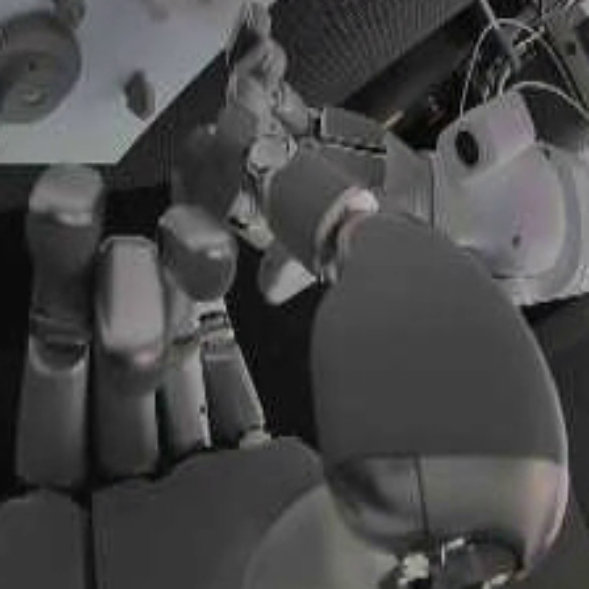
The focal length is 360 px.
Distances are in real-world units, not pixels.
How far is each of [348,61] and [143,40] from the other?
352 mm

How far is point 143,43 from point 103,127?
8.0 centimetres

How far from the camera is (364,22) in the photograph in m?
0.364

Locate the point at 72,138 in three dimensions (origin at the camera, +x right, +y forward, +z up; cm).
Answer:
(-16.8, 22.1, 9.1)

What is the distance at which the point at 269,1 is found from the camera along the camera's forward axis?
0.750 feet

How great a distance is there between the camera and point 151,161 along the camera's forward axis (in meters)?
0.365

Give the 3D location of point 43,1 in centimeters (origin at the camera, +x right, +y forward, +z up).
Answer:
(-11.7, 11.3, 10.6)

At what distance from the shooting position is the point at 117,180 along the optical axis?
0.344 metres

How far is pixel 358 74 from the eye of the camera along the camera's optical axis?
1.773 feet

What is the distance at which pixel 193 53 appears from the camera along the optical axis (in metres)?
0.233

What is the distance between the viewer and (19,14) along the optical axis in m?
0.109

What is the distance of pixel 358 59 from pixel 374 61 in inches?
2.64

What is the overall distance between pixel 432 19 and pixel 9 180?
601 mm

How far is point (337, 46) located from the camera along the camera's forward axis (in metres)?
0.390

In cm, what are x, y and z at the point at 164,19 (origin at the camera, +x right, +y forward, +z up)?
(-8.0, 17.9, 13.4)

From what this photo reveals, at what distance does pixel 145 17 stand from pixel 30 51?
2.98 inches

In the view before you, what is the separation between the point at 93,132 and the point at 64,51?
111 millimetres

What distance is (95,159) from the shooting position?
0.269m
